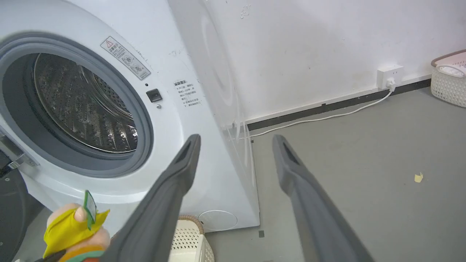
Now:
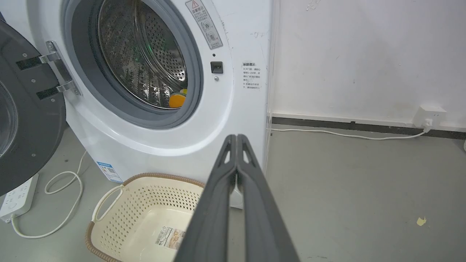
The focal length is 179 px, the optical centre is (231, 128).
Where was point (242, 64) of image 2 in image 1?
[174, 84]
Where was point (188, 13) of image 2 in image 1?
[106, 53]
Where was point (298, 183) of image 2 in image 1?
hidden
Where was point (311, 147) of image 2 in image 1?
[293, 141]
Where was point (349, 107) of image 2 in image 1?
[314, 91]
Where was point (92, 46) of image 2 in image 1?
[35, 113]
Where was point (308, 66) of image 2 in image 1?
[262, 67]
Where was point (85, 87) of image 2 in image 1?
[38, 155]
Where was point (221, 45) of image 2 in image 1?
[149, 73]
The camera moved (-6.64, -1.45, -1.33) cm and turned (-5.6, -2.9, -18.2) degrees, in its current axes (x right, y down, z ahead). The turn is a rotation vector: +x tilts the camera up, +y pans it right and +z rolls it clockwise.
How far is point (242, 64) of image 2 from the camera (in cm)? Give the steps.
Same point in image 1: (174, 84)
Lens distortion: small
Without the rotation = (174, 84) rotated by (5.6, 2.9, 18.2) degrees = (202, 51)
Shift in x = 202 - 242 = -40 px
Pixels from centre = 202 - 231 = -29 px
Depth = (focal length * move right - pixels from centre * move ahead) / shift = (179 * (-6.64) - (-29) * (-1.33)) / (-40) = (-1188.56 - 38.57) / (-40) = -1227.13 / (-40) = 30.7 cm
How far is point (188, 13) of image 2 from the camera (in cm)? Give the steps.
Same point in image 1: (106, 53)
Lens distortion: small
Without the rotation = (106, 53) rotated by (5.6, 2.9, 18.2) degrees = (145, -1)
Shift in x = 145 - 188 = -43 px
Pixels from centre = 145 - 231 = -86 px
Depth = (focal length * move right - pixels from centre * move ahead) / shift = (179 * (-6.64) - (-86) * (-1.33)) / (-43) = (-1188.56 - 114.38) / (-43) = -1302.94 / (-43) = 30.3 cm
